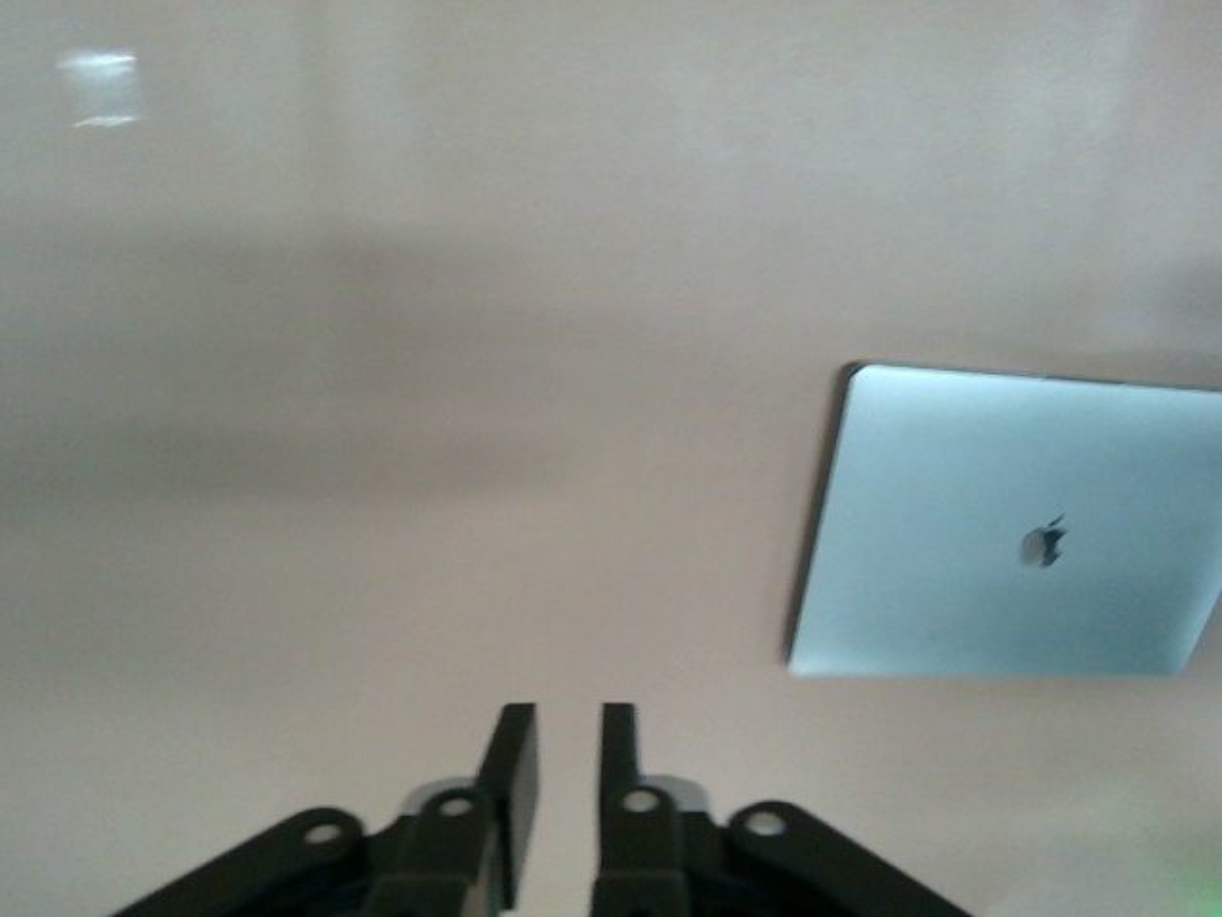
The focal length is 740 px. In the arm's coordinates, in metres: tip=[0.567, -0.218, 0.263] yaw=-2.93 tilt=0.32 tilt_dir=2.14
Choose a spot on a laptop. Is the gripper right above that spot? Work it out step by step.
Laptop: at (1016, 524)
Going straight down, the gripper lands at: (540, 398)
Offset right in the image ≈ 0.300 m
Offset up in the image ≈ -0.098 m
Image right, in the arm's axes = (cos(yaw), sin(yaw)) = (cos(-2.93), sin(-2.93)) = (-0.978, -0.210)
Image up, in the arm's axes = (-sin(yaw), cos(yaw)) = (0.210, -0.978)
Move = offset right × image right + offset up × image up = 0.300 × (-0.978, -0.210) + (-0.098) × (0.210, -0.978) = (-0.314, 0.033) m
New position = tip + move = (0.567, -0.218) + (-0.314, 0.033) = (0.253, -0.185) m
Distance to move = √((-0.314)² + 0.033²) = 0.316 m
Lined up (within 0.02 m)? 0.316 ≥ 0.02, so no
